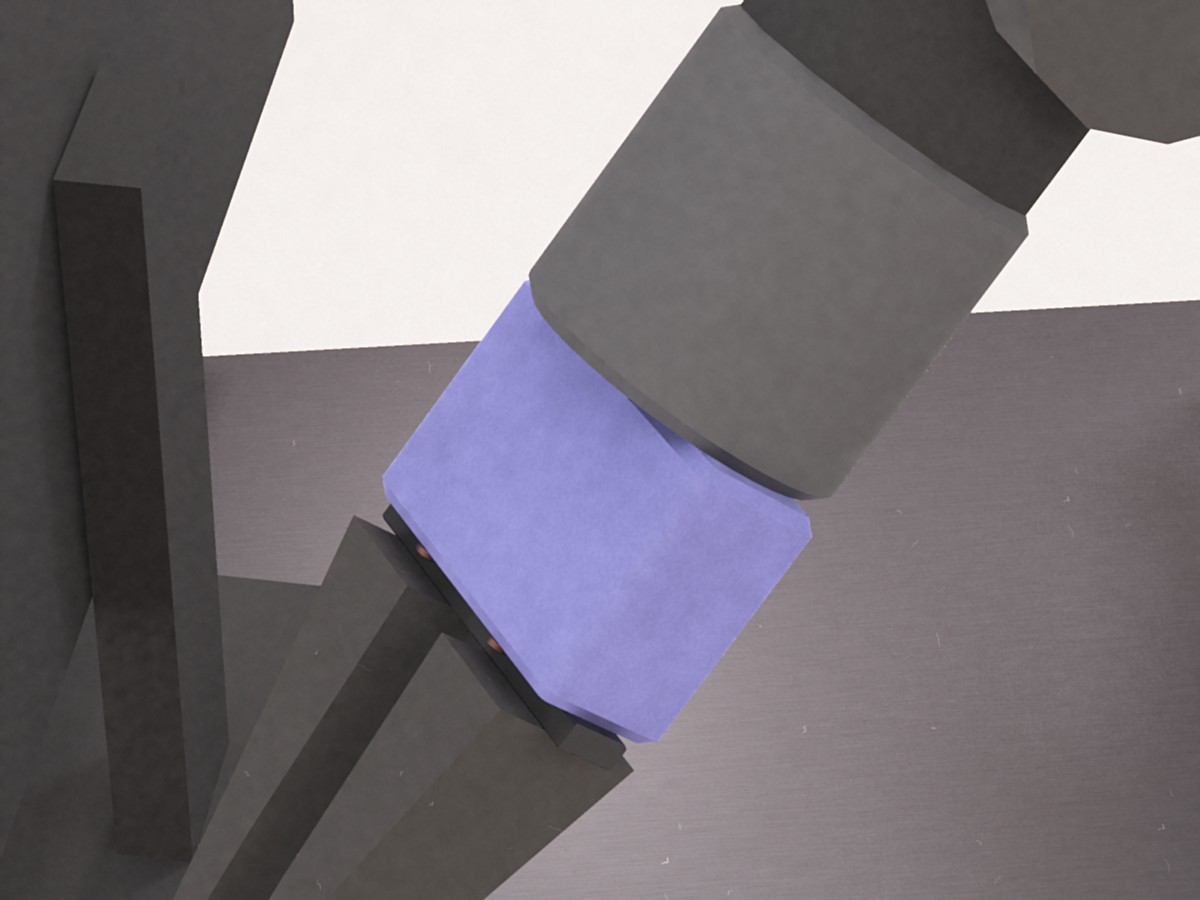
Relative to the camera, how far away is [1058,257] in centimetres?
257.6

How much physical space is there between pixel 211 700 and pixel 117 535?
10.9cm

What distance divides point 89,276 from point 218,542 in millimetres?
296

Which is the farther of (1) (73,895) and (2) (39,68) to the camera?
(1) (73,895)

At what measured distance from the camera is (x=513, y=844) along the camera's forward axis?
783 millimetres

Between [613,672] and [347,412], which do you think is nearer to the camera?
[613,672]

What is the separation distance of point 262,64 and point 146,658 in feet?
0.876

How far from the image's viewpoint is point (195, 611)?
4.168 feet

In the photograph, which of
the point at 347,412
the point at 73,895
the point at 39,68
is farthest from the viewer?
the point at 347,412

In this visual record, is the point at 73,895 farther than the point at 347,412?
No

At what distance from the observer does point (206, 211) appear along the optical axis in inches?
53.42

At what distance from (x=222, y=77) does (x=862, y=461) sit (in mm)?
281

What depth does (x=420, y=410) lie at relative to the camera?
4.910 feet

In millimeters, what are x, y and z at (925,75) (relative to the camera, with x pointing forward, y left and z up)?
(735, -59, 68)

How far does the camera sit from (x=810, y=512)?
1456mm

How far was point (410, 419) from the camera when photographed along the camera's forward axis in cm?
149.2

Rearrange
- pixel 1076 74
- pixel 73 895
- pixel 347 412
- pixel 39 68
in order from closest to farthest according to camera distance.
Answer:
pixel 1076 74 < pixel 39 68 < pixel 73 895 < pixel 347 412

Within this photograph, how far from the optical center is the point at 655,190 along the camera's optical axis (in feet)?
2.464

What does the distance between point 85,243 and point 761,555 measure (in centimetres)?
43.5

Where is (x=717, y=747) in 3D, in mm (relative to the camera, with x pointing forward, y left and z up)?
(1365, -39, -100)

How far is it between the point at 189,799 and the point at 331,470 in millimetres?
209

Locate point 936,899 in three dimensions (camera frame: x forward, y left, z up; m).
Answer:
(1.313, -0.108, -0.145)

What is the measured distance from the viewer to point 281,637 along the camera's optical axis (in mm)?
1388
